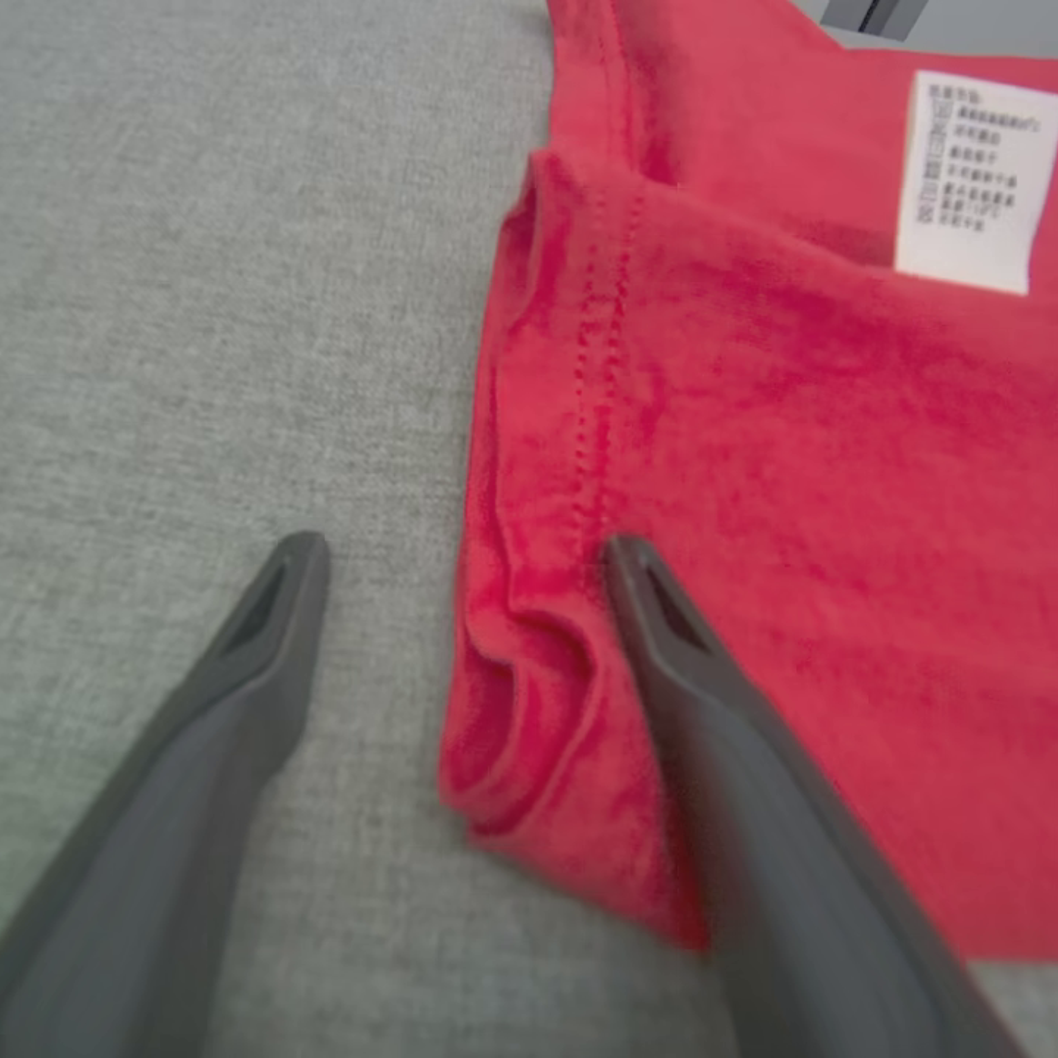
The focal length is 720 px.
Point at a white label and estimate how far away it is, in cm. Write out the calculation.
Location: (982, 127)
Edges: (905, 169), (1045, 195)
Apparent span = sqrt((1045 - 905)^2 + (195 - 169)^2) = 142 px
Physical span: about 2.4 cm
Depth = focal length * physical span / apparent span = 720 * 2.4 / 142 = 12.2 cm
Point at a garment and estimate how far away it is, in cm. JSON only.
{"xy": [1035, 519], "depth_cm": 10.6}
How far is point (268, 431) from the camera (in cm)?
10.6
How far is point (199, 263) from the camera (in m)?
0.12
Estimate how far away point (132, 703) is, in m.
0.08
